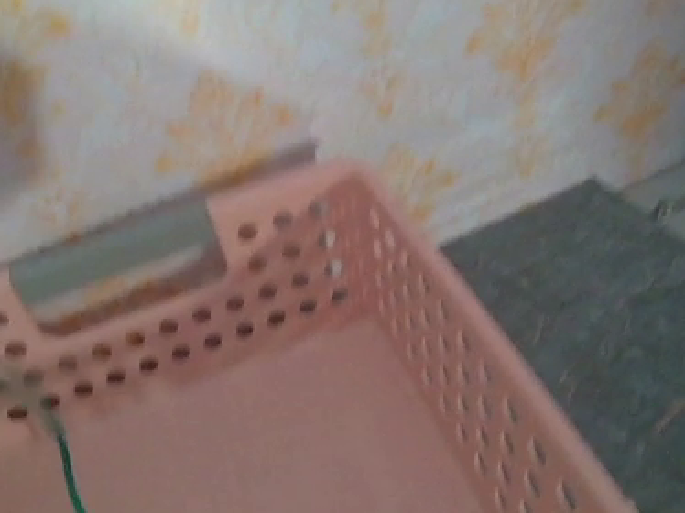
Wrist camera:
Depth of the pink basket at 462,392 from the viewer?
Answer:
Close to 0.234 meters.
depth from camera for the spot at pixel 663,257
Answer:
The camera is 0.340 meters from the spot at pixel 663,257.
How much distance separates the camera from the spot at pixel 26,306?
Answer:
That's 0.273 meters.
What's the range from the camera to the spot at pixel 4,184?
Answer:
0.262 meters.
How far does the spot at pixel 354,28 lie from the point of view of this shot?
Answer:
0.291 meters.
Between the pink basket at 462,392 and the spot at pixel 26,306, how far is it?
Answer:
My estimate is 0.168 meters.
